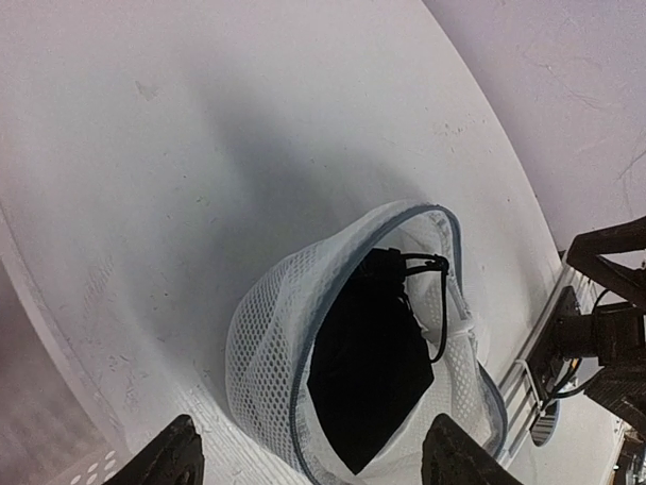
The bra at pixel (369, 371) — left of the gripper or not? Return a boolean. false
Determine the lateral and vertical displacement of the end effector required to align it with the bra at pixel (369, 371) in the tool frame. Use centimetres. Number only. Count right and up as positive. [3.2, -6.8]
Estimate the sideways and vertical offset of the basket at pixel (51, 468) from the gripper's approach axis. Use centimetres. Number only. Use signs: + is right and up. [-16.7, -10.5]
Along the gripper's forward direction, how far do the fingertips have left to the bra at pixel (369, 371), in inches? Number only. 3.8
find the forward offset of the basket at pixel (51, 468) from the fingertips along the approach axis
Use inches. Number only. 0.8
